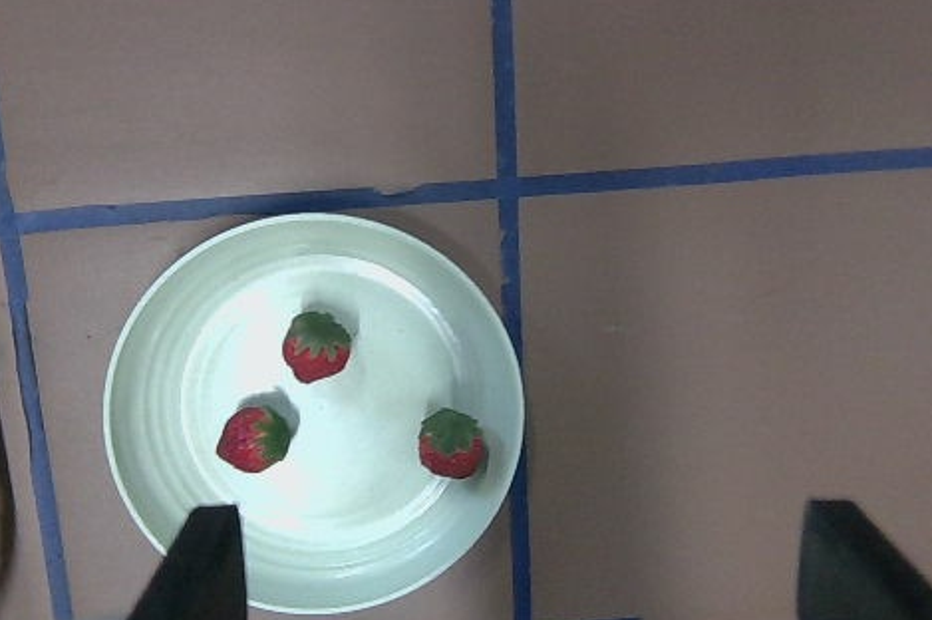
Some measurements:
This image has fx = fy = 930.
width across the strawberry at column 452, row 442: 1.3 inches
